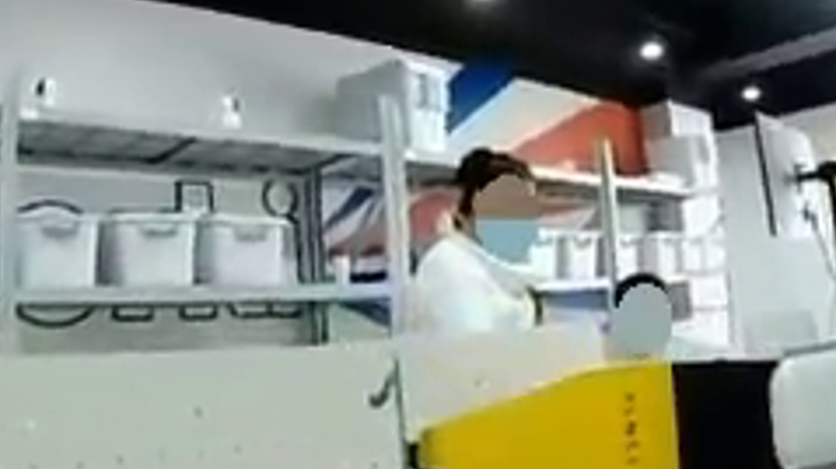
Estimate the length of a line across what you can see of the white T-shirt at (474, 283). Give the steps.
True size ≈ 29.7 cm
Edges: (414, 283), (526, 283)
Size in pixels = 526 - 414 = 112 px
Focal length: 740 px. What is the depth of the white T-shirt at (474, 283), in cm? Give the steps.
Depth = focal length * true size / size in pixels = 740 * 29.7 / 112 = 196.2 cm
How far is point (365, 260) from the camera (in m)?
3.248
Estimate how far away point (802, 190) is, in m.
2.028
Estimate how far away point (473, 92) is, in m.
4.208
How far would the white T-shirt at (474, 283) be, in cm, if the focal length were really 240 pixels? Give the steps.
Depth = focal length * true size / size in pixels = 240 * 29.7 / 112 = 63.6 cm
